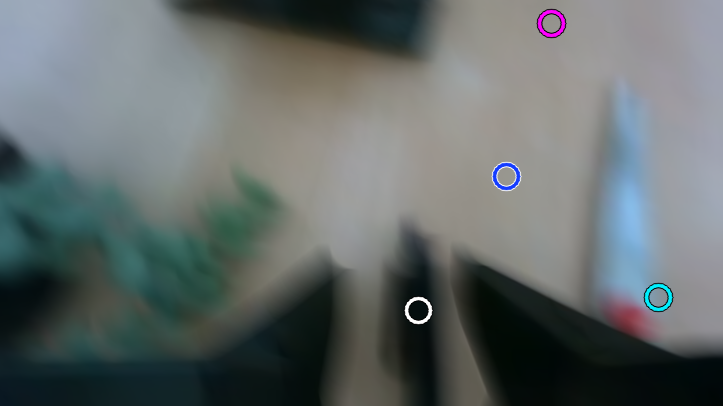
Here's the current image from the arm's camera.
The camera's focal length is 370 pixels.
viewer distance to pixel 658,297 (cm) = 11.1
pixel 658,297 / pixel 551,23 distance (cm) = 10.4
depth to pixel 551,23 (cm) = 14.0
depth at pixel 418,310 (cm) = 10.7
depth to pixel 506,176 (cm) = 12.3
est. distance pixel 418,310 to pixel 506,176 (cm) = 5.4
